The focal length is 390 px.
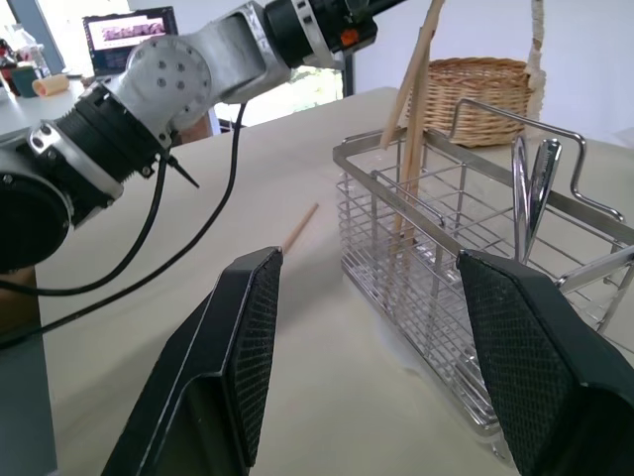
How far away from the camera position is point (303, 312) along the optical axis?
36.7 cm

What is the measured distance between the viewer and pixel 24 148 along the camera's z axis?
0.765 feet

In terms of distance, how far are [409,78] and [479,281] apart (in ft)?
0.832

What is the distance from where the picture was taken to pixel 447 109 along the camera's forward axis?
58.9cm

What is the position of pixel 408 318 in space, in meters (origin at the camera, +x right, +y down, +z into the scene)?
(0.083, 0.069, 0.331)

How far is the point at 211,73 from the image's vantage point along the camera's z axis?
27.0cm

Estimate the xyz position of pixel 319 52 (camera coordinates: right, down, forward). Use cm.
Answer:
(0.6, -13.1, 27.3)

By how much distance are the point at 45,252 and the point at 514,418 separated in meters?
0.257

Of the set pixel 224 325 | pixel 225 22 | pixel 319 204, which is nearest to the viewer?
pixel 224 325

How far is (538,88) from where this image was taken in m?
0.594

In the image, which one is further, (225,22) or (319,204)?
(319,204)

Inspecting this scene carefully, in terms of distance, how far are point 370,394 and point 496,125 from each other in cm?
50.9

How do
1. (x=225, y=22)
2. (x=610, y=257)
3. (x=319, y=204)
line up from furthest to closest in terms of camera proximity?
(x=319, y=204) → (x=225, y=22) → (x=610, y=257)

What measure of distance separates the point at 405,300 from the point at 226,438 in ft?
0.947

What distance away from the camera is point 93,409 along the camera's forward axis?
30.9 cm

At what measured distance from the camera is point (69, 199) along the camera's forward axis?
246 millimetres

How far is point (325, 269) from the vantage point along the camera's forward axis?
1.362ft

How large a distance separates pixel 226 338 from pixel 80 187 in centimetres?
23.2

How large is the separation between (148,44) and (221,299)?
0.791ft

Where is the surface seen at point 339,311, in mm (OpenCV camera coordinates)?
(26, 69, 364)

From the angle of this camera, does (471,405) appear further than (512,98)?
No

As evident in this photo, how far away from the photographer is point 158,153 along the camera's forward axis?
27.4cm

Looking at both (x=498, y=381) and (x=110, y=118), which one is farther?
(x=110, y=118)
